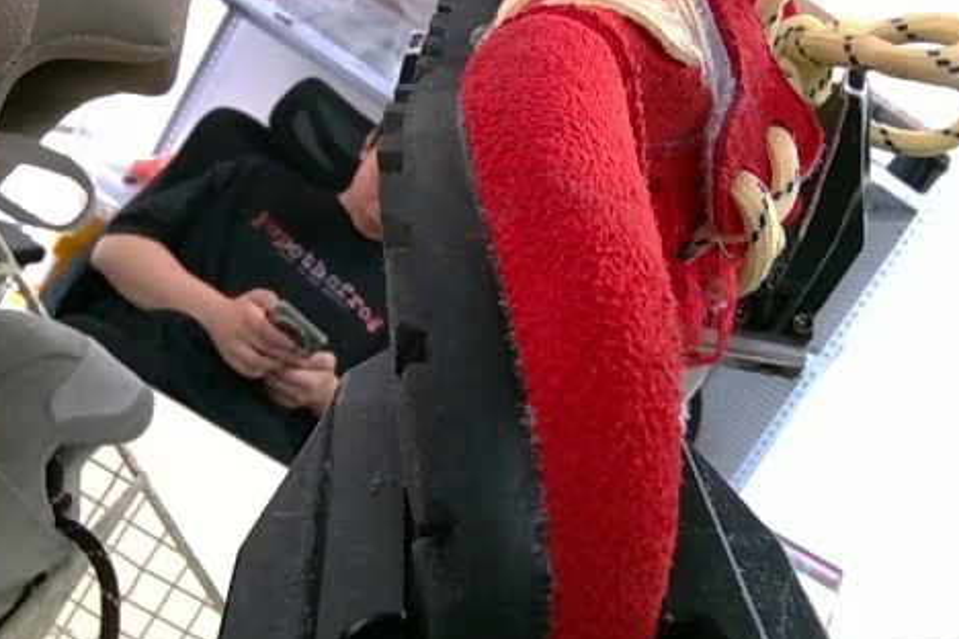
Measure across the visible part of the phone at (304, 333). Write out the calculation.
Physical size ≈ 7.6 cm
Endpoints: (275, 308), (321, 348)
Size in the image = √((321 − 275)² + (348 − 308)²) = 61 px
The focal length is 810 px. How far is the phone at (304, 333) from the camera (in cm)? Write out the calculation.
Distance = focal length × physical size ÷ size in the image = 810 × 7.6 ÷ 61 = 100.9 cm
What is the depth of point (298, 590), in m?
0.063
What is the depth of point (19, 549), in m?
0.205
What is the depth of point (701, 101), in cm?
9.2
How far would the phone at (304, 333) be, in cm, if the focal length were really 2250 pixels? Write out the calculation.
Distance = focal length × physical size ÷ size in the image = 2250 × 7.6 ÷ 61 = 280.3 cm
